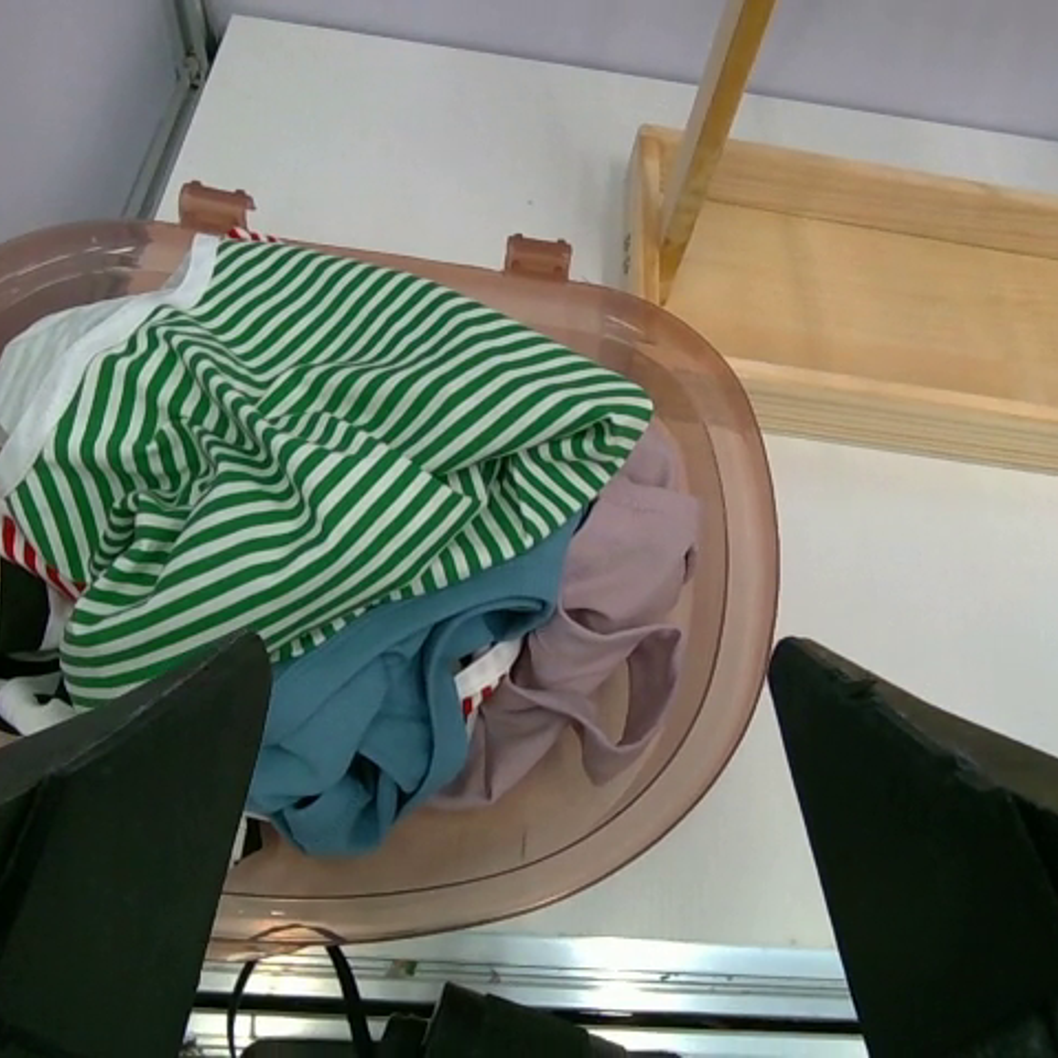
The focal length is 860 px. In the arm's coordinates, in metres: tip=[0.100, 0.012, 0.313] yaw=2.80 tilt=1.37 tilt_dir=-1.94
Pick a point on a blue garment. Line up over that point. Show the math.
Blue garment: at (371, 717)
Going straight down, the gripper lands at: (455, 868)
Gap right in the image ≈ -0.039 m
Gap up in the image ≈ 0.048 m
Image right, in the arm's axes = (cos(yaw), sin(yaw)) = (cos(2.80), sin(2.80)) = (-0.942, 0.335)
Image up, in the arm's axes = (-sin(yaw), cos(yaw)) = (-0.335, -0.942)
Move = gap right × image right + gap up × image up = -0.039 × (-0.942, 0.335) + 0.048 × (-0.335, -0.942) = (0.021, -0.058) m
Goal = tip + move = (0.100, 0.012) + (0.021, -0.058) = (0.121, -0.046) m
Distance to move = √(0.021² + (-0.058)²) = 0.062 m
Already lined up (within 0.02 m)? 0.062 ≥ 0.02, so no
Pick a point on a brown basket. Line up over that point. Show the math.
Brown basket: at (746, 554)
Going straight down, the gripper lands at: (455, 868)
Gap right in the image ≈ 0.130 m
Gap up in the image ≈ 0.141 m
Image right, in the arm's axes = (cos(yaw), sin(yaw)) = (cos(2.80), sin(2.80)) = (-0.942, 0.335)
Image up, in the arm's axes = (-sin(yaw), cos(yaw)) = (-0.335, -0.942)
Move = gap right × image right + gap up × image up = 0.130 × (-0.942, 0.335) + 0.141 × (-0.335, -0.942) = (-0.170, -0.089) m
Goal = tip + move = (0.100, 0.012) + (-0.170, -0.089) = (-0.070, -0.077) m
Distance to move = √((-0.170)² + (-0.089)²) = 0.192 m
Already lined up (within 0.02 m)? 0.192 ≥ 0.02, so no
